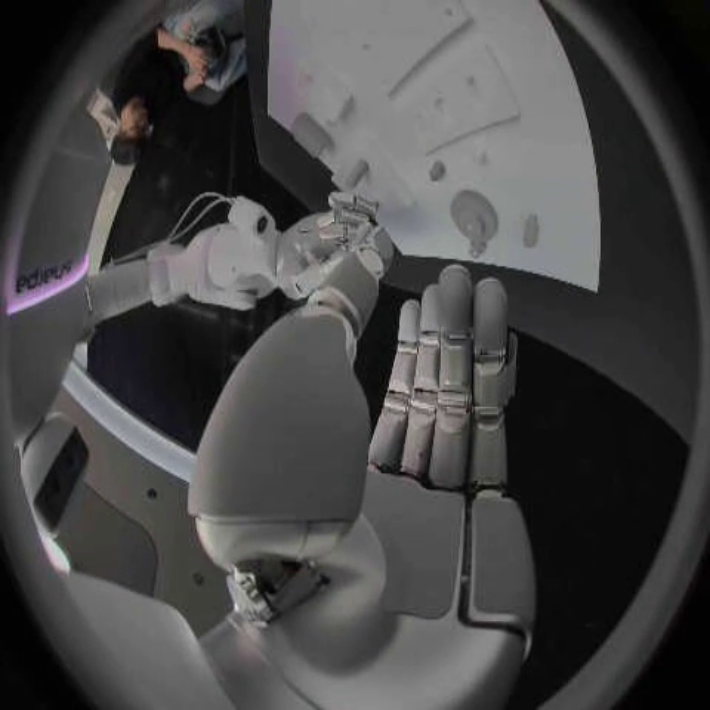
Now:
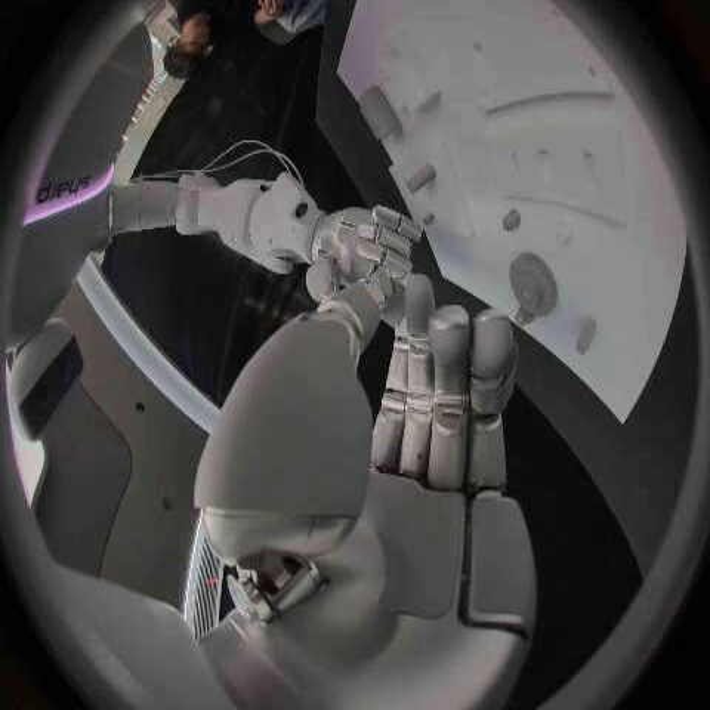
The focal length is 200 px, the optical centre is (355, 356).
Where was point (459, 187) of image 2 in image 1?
[389, 166]
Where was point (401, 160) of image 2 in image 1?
[338, 166]
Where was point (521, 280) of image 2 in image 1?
[463, 218]
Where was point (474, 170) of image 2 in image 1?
[395, 146]
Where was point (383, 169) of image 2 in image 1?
[327, 181]
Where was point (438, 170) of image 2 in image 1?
[369, 161]
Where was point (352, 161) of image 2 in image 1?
[298, 186]
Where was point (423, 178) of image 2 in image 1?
[359, 171]
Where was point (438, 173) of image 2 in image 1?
[370, 163]
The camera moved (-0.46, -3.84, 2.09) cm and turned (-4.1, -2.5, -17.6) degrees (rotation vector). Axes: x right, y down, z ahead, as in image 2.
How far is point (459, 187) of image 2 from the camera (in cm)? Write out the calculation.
Same point in image 1: (389, 166)
Lens distortion: too large to triangulate
Depth ~ 19.1 cm
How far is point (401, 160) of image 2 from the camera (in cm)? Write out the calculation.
Same point in image 1: (338, 166)
Lens distortion: too large to triangulate
Depth ~ 26.3 cm
